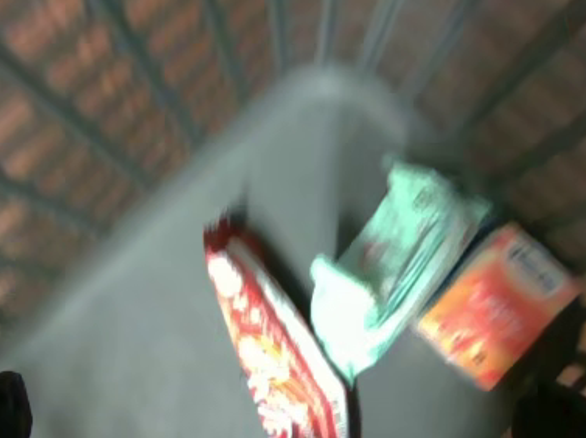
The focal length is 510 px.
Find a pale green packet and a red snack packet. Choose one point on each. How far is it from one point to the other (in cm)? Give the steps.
Pale green packet: pixel (376, 286), depth ≈ 26.3 cm
Red snack packet: pixel (293, 381), depth ≈ 26.9 cm
Offset in the image plane ≈ 6.7 cm
Depth offset = 26.9 - 26.3 = 0.6 cm
Total distance = √(offset in the image plane² + depth offset²) = √(6.7² + 0.6²) = 6.7 cm
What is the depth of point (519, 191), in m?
0.273
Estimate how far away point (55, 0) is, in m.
0.144
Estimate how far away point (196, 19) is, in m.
0.197
